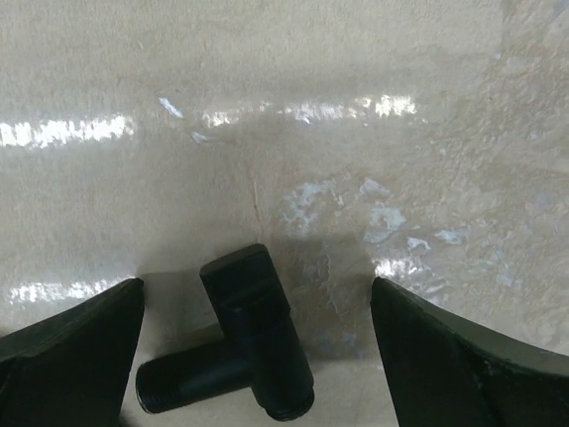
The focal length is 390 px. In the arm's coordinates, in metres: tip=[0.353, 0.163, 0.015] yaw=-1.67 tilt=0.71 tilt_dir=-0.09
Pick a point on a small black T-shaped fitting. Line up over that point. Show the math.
Small black T-shaped fitting: at (259, 354)
Spot straight below the gripper: (256, 287)
Gap right in the image ≈ 0.001 m
Gap up in the image ≈ -0.019 m
Image right, in the arm's axes = (cos(yaw), sin(yaw)) = (cos(-1.67), sin(-1.67)) = (-0.099, -0.995)
Image up, in the arm's axes = (-sin(yaw), cos(yaw)) = (0.995, -0.099)
Move = gap right · image right + gap up · image up = 0.001 · (-0.099, -0.995) + (-0.019) · (0.995, -0.099) = (-0.019, 0.001) m
Target = tip + move = (0.353, 0.163) + (-0.019, 0.001) = (0.334, 0.164) m
Length of the move = √((-0.019)² + 0.001²) = 0.019 m
Lined up already (within 0.02 m)? 0.019 < 0.02, so yes
